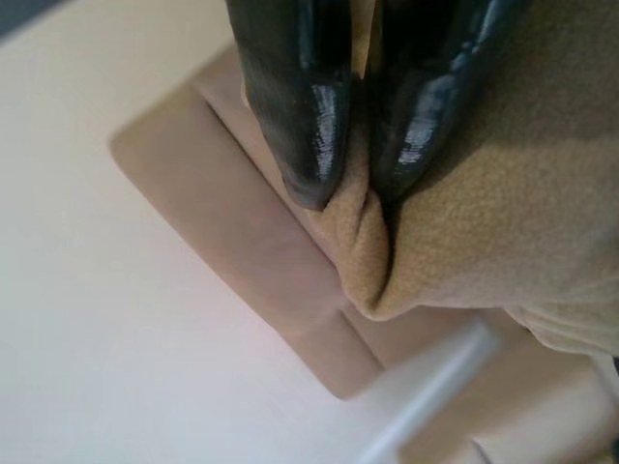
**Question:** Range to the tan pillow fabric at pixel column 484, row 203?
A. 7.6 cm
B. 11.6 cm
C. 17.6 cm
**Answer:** A. 7.6 cm

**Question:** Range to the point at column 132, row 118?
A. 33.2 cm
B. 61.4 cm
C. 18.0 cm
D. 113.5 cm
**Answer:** D. 113.5 cm

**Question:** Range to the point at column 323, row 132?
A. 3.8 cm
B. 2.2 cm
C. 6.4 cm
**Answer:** C. 6.4 cm

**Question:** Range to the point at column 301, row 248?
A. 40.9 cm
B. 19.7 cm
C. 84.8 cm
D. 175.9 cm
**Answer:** C. 84.8 cm

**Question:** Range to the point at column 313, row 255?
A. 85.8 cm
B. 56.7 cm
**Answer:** A. 85.8 cm

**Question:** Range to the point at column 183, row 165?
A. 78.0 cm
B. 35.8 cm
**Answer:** A. 78.0 cm

